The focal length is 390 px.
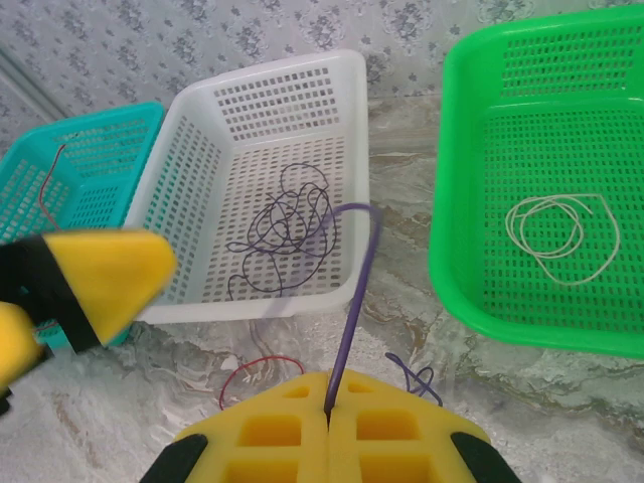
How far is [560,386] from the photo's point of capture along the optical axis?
1.080 feet

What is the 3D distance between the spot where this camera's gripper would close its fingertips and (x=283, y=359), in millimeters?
328

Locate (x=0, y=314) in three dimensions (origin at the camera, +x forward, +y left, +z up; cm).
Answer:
(9.2, 7.7, -1.7)

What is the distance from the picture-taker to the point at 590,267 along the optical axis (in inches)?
14.61

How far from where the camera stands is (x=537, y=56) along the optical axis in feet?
1.49

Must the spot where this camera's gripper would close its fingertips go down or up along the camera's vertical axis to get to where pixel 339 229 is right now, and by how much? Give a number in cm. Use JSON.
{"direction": "up", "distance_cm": 5.0}

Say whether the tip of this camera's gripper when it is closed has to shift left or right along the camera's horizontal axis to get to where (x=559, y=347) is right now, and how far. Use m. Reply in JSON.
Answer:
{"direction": "right", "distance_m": 0.157}

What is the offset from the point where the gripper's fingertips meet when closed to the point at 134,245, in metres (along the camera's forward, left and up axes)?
(0.082, 0.086, 0.034)

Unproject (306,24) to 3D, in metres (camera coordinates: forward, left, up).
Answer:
(0.535, 0.023, 0.298)

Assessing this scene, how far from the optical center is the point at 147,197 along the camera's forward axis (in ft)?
1.46

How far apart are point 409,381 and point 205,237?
0.31 m

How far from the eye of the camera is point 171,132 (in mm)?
502

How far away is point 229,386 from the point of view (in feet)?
1.33

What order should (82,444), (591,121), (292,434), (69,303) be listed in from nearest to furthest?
(292,434), (69,303), (82,444), (591,121)

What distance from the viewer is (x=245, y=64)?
24.20 inches

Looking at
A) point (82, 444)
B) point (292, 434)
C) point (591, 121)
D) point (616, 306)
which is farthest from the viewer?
point (591, 121)

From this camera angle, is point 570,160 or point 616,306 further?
point 570,160

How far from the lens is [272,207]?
1.675ft

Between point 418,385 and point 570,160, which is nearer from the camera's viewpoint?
point 418,385

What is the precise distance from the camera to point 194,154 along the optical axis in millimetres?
531

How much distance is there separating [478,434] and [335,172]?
18.52 inches

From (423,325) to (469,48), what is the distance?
0.32 meters

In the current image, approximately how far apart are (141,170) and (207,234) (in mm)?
111

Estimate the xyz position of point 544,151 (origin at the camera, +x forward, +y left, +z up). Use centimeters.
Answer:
(45.0, -25.6, 10.4)

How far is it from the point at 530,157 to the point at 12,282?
484 millimetres

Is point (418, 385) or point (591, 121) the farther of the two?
point (591, 121)

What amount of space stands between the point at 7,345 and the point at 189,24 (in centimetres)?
60.5
